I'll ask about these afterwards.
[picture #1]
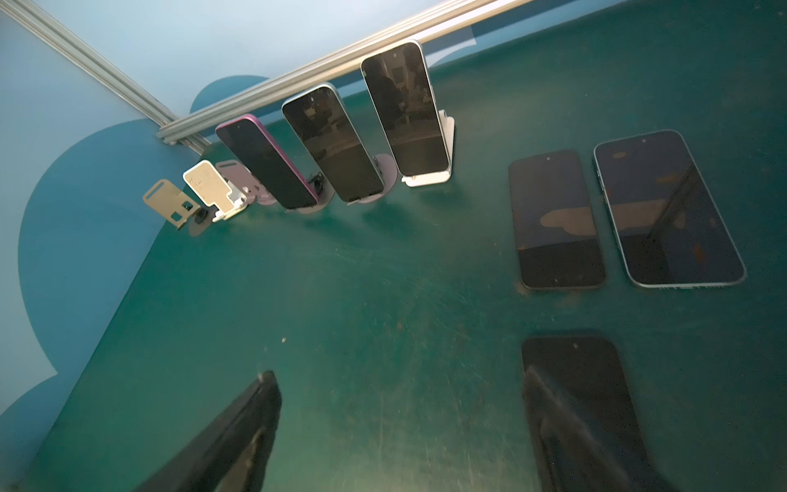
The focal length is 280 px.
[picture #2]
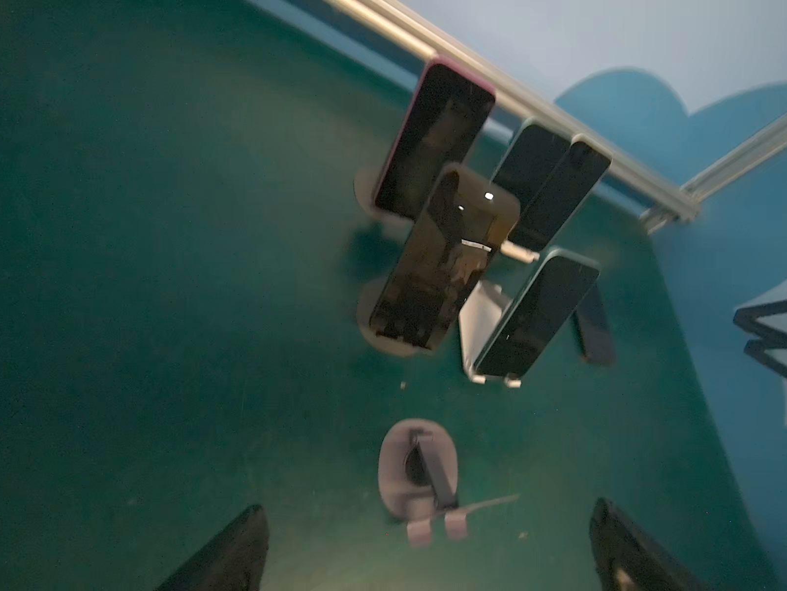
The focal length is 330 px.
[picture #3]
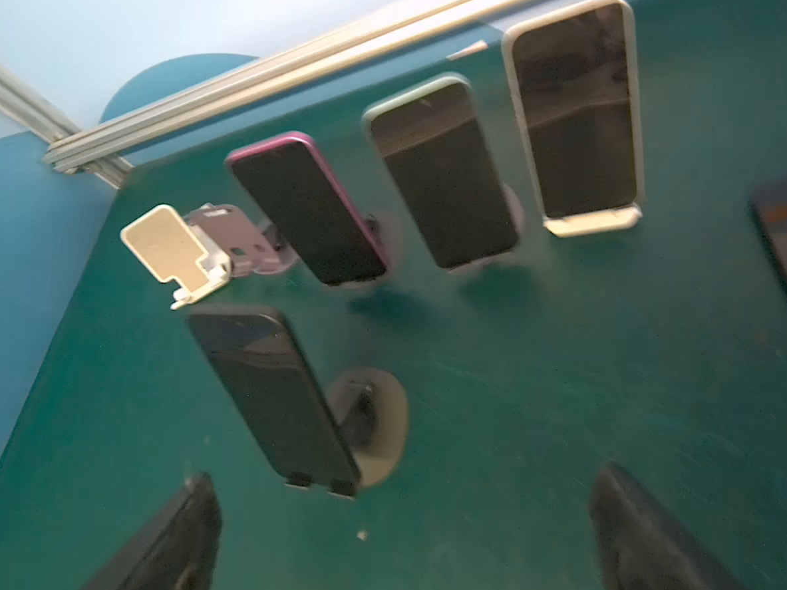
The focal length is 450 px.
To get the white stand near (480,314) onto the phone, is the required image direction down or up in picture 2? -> up
